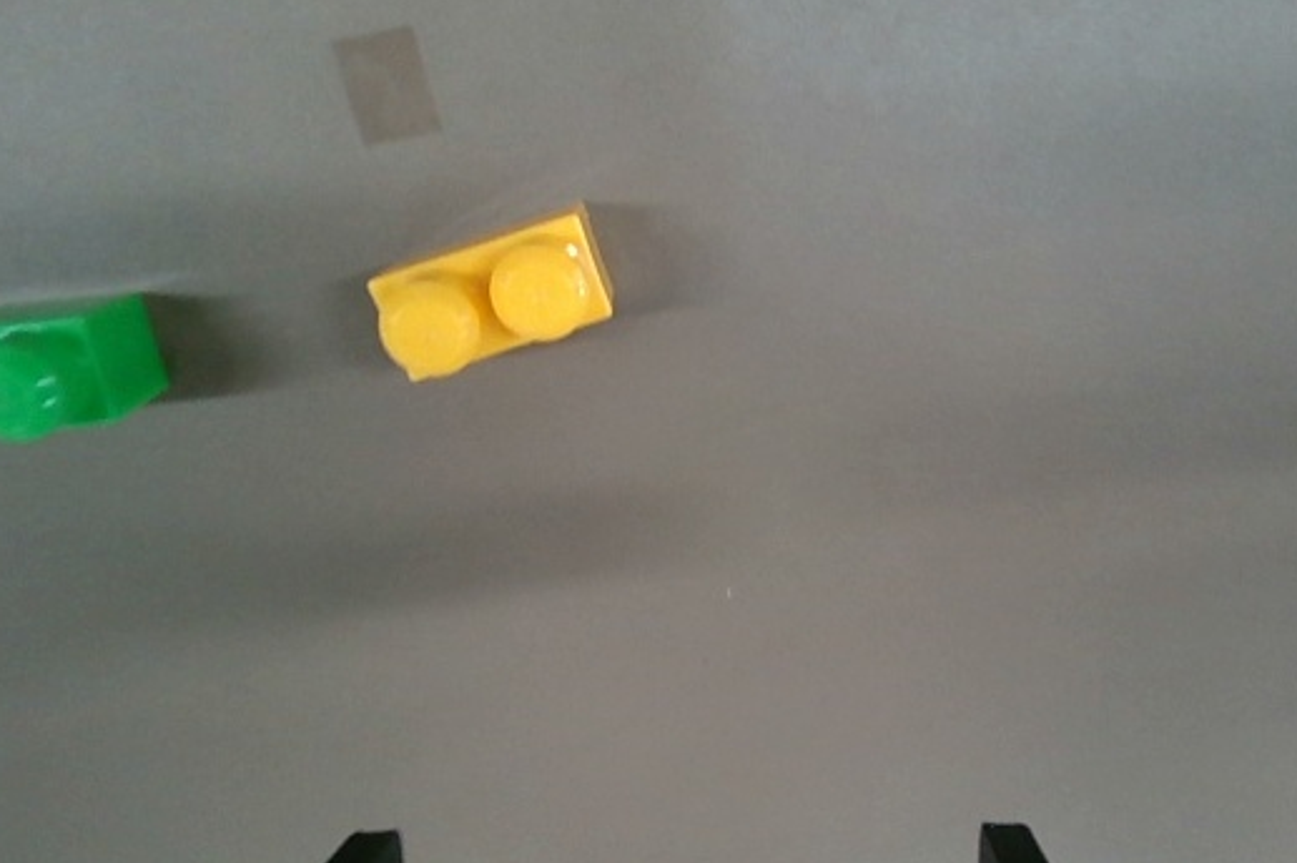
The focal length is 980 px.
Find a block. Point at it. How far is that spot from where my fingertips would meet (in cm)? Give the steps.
Where the fingertips would meet: at (697, 845), depth: about 16.4 cm
Block: at (518, 289), depth: about 26.7 cm
Forward = object depth - fingertip depth = 26.7 - 16.4 = 10.3 cm
Right of the fingertips: about -5.6 cm
Down from the fingertips: about -11.4 cm
Distance = sqrt(forward^2 + right^2 + down^2) = sqrt(10.3^2 + (-5.6)^2 + (-11.4)^2) = 16.4 cm
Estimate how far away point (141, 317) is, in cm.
29.7
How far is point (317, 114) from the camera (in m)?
0.289
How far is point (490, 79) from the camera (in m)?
0.293
